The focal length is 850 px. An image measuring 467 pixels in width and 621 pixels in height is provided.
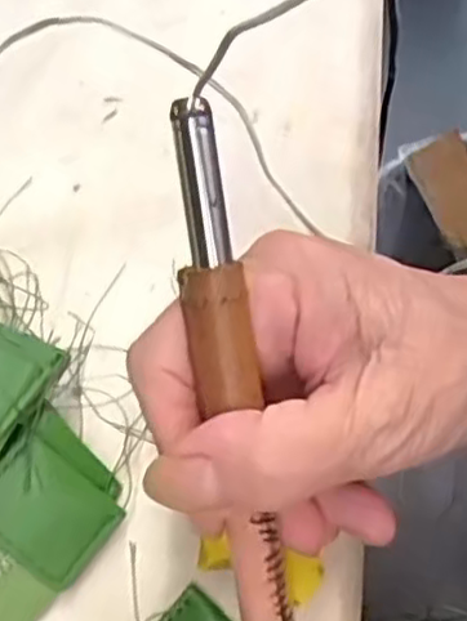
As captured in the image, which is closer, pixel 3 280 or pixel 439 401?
pixel 439 401

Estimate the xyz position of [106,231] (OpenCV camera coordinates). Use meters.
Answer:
(-0.043, -0.027, 0.285)

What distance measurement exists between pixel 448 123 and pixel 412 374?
53.05 inches

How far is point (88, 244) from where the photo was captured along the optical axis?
282 millimetres

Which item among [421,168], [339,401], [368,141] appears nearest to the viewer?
[339,401]

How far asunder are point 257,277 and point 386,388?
0.123 ft

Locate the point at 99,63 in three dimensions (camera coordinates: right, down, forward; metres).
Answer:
(-0.050, -0.092, 0.314)

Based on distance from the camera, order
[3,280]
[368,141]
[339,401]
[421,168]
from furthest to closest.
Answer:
1. [421,168]
2. [368,141]
3. [3,280]
4. [339,401]

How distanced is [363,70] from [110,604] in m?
0.202

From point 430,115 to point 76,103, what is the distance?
1201mm

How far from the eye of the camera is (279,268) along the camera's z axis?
0.190 meters

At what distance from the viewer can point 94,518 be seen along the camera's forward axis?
0.224 m

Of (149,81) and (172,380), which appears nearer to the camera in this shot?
(172,380)

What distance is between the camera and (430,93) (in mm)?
1369

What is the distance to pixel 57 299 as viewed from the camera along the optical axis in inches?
10.58

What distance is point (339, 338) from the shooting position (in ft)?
0.625

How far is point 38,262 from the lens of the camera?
27.8 centimetres

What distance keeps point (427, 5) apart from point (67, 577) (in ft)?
3.645

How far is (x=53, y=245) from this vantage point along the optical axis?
28.3 cm

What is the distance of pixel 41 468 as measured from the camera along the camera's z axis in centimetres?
22.1

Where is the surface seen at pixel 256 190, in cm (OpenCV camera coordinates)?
(0.7, -4.0, 27.8)

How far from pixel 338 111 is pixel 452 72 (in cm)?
111.2

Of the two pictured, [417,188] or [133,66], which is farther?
[417,188]
